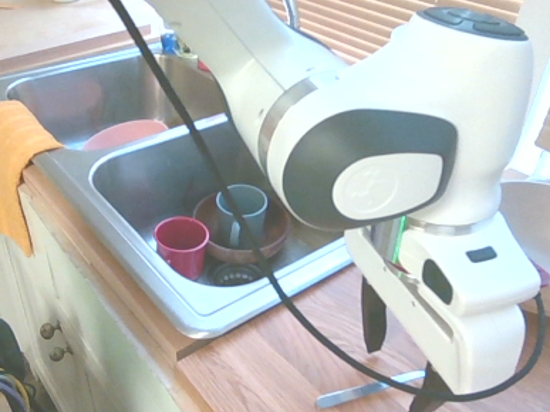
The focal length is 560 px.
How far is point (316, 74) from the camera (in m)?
0.36
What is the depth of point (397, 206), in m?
0.34
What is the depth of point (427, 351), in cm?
43.8
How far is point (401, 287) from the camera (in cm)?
46.0
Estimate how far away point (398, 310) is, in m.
0.47
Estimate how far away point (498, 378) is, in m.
0.39
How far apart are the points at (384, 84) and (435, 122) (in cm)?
3.7
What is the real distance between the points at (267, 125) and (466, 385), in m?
0.23
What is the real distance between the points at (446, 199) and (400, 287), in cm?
11.5
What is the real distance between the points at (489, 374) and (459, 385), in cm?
2.3
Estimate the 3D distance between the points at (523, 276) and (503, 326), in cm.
3.6
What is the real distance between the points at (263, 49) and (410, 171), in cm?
14.3
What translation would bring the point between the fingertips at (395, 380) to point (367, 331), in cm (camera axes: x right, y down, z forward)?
-2.3, -4.3, 1.7
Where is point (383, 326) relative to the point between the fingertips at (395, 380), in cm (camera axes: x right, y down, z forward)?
-0.8, -4.9, 1.5
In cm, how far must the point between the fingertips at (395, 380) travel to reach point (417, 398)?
5.7
